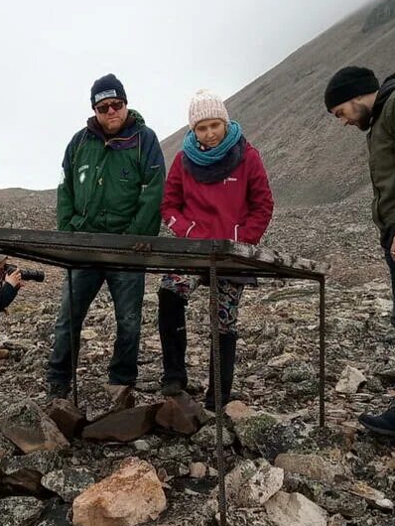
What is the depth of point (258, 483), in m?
3.301
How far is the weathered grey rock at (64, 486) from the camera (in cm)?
339.3
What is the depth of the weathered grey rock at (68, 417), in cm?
425.0
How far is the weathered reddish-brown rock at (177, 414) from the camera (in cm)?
432.4
